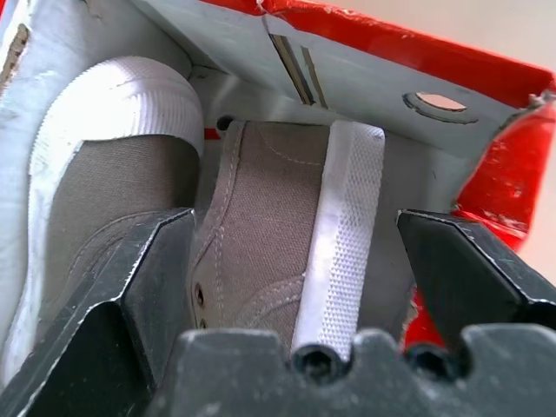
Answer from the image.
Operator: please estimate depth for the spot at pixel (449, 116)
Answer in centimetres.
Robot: 10.0 cm
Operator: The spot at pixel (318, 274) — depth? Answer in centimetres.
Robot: 10.0 cm
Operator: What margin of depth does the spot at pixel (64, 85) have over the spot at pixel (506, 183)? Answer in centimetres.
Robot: 4.1 cm
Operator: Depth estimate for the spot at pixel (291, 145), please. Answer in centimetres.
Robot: 11.7 cm
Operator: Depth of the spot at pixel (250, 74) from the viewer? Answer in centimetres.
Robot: 15.7 cm
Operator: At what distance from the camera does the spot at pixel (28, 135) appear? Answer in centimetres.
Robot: 12.6 cm
